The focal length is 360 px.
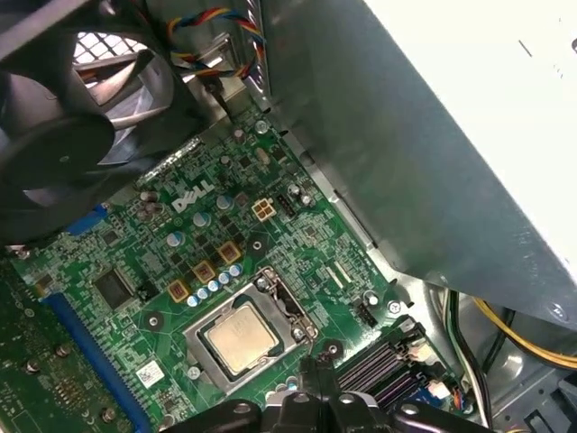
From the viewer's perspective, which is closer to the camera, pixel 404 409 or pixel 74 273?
pixel 404 409

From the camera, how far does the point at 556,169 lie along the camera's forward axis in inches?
2.80

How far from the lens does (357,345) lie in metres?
0.209

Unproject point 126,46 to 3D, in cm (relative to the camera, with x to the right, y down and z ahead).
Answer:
(-6.2, -6.7, 13.6)

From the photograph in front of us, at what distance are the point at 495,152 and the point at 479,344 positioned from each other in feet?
0.624

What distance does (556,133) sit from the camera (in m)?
0.071

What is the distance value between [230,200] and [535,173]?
157 mm

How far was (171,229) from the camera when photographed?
0.210 metres

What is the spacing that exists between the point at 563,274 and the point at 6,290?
0.738ft

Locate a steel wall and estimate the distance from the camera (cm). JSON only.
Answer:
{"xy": [406, 162], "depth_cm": 10.6}

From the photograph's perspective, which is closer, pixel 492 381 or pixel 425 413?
pixel 425 413

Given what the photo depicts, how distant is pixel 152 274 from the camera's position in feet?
0.686

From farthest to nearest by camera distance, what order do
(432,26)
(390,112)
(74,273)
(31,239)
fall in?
1. (74,273)
2. (31,239)
3. (390,112)
4. (432,26)

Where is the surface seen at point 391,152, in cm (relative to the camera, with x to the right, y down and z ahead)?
(3.2, -2.1, 11.0)

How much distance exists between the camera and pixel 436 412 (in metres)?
0.102

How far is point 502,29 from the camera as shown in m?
0.072

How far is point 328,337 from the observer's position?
0.685 ft

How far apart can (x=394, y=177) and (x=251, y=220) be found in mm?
108

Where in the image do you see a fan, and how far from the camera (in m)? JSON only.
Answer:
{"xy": [63, 135], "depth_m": 0.105}
